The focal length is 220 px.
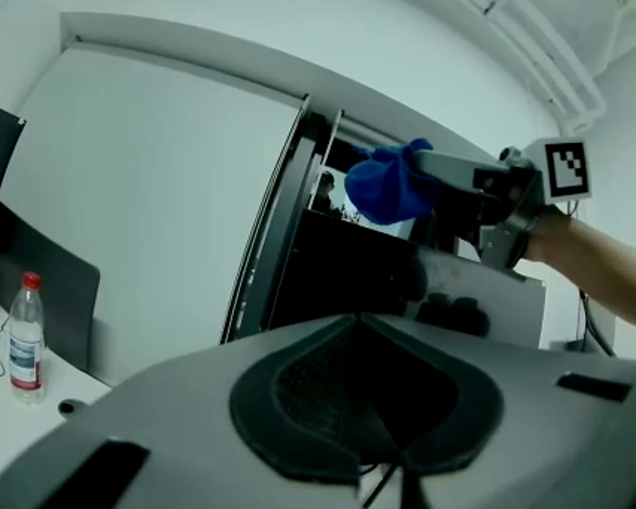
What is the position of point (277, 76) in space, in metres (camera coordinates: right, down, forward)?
(-0.171, -0.627, 0.655)

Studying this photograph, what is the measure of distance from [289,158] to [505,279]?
0.768m

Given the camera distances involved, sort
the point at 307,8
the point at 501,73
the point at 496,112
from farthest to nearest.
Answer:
1. the point at 501,73
2. the point at 496,112
3. the point at 307,8

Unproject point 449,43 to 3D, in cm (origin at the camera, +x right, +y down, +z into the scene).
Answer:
(70.3, -116.6, 76.5)

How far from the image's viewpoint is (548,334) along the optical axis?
75.5cm

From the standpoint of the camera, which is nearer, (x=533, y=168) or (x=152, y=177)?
(x=533, y=168)

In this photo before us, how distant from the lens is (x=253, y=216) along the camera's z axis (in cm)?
67.3

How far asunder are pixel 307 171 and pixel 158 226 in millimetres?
530

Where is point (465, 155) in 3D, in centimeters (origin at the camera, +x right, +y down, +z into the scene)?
(63.9, -41.7, 77.7)

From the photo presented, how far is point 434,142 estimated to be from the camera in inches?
30.10

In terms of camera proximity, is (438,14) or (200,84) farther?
(438,14)

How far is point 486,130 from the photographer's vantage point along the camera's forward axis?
2.406ft

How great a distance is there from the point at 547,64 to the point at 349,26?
1.485 metres

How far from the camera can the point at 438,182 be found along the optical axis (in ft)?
0.656

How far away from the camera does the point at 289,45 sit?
553 mm

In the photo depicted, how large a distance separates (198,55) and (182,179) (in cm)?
50.6

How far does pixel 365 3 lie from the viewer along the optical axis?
65.6 cm

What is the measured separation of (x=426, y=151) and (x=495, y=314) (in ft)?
1.200

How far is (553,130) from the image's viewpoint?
3.241 feet

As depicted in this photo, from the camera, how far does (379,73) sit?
0.622 metres

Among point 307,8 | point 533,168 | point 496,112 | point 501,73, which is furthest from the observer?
point 501,73

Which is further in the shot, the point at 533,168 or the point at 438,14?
the point at 438,14

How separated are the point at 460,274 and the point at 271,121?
0.736 meters
